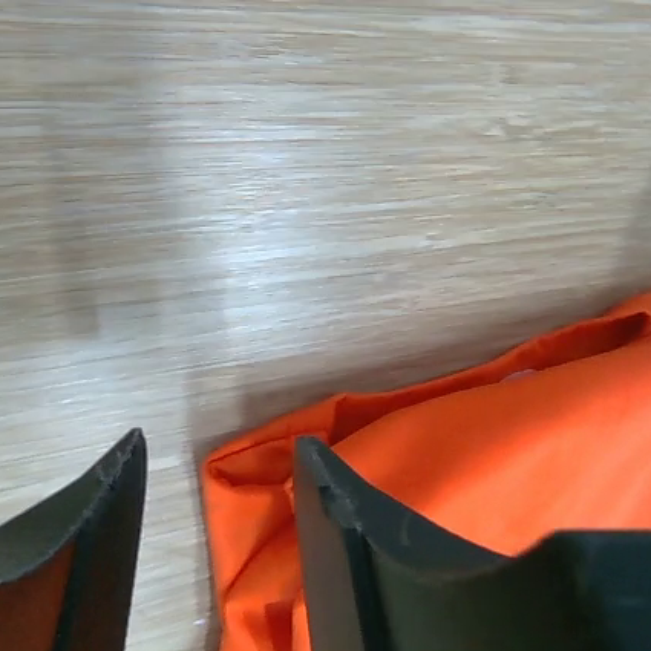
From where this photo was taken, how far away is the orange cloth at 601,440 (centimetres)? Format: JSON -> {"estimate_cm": 21.1}
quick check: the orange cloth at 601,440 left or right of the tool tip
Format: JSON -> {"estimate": "right"}
